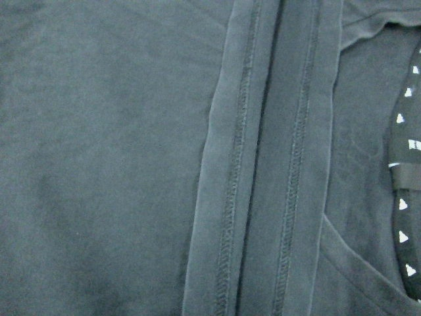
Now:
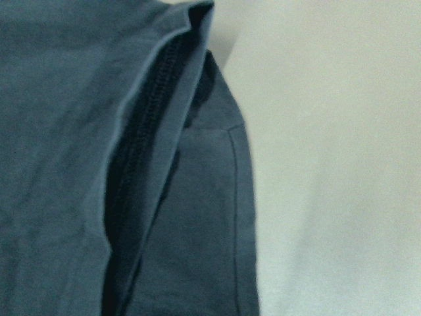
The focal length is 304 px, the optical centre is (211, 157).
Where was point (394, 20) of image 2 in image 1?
out of view
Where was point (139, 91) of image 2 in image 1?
out of view
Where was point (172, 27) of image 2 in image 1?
out of view
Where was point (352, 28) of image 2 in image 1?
out of view
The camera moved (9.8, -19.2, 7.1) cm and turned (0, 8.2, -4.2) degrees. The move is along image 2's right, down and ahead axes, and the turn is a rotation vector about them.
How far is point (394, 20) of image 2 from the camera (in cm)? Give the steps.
In image 1: out of view, so can't triangulate
Depth by eye: about 25.4 cm
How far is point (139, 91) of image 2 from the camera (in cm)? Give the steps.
In image 1: out of view, so can't triangulate
Depth by eye: about 18.0 cm
